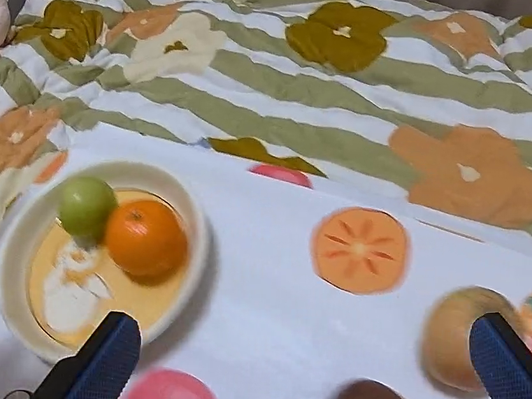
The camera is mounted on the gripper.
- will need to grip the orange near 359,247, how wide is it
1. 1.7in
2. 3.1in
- 2
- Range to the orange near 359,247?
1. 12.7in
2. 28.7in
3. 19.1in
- 1
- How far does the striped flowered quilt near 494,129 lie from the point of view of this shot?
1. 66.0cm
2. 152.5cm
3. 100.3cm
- 1
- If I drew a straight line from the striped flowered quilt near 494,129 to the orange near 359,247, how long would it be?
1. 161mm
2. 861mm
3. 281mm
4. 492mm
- 4
